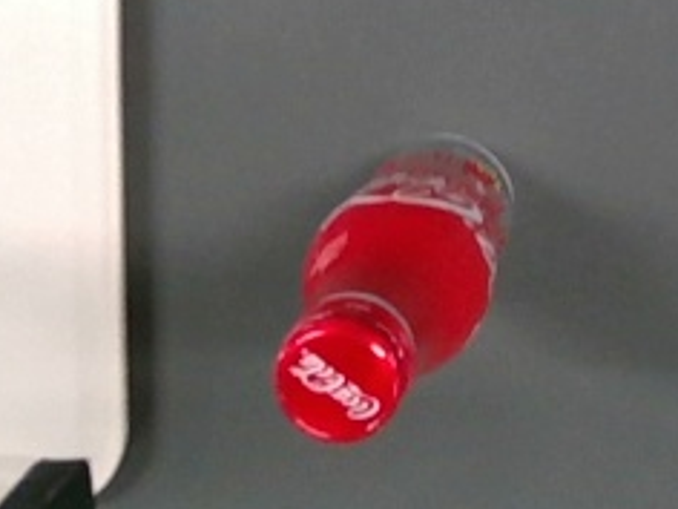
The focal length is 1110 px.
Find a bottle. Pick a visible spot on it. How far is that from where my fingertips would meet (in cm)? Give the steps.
Where the fingertips would meet: pixel (409, 480), depth ≈ 15.5 cm
Bottle: pixel (397, 277), depth ≈ 27.1 cm
Ahead = object depth − fingertip depth = 27.1 − 15.5 = 11.6 cm
Right of the fingertips ≈ -1.0 cm
Down from the fingertips ≈ -1.0 cm
Total distance = √(ahead² + right² + down²) = √(11.6² + (-1.0)² + (-1.0)²) = 11.7 cm
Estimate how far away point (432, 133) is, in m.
0.414
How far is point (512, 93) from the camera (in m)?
0.411
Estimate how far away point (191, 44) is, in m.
0.417
